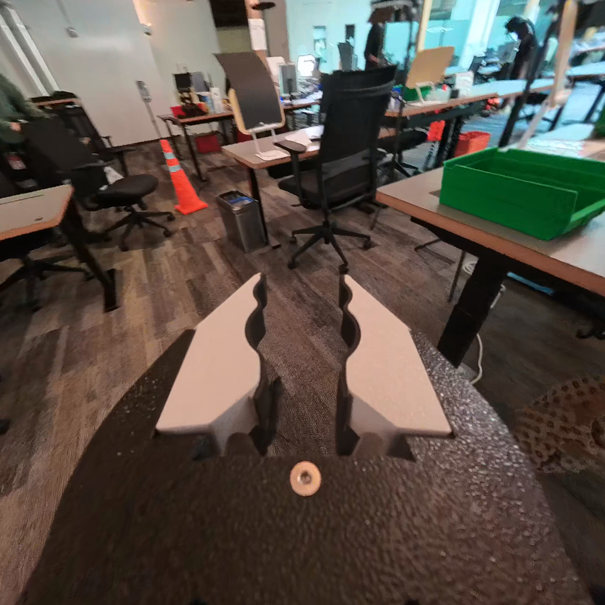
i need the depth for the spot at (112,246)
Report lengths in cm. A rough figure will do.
246 cm
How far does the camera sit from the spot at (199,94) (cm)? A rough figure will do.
338 cm
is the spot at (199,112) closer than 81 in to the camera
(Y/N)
N
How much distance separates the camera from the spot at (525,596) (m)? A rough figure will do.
0.04 m
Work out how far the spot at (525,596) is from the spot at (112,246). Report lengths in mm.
3126 mm
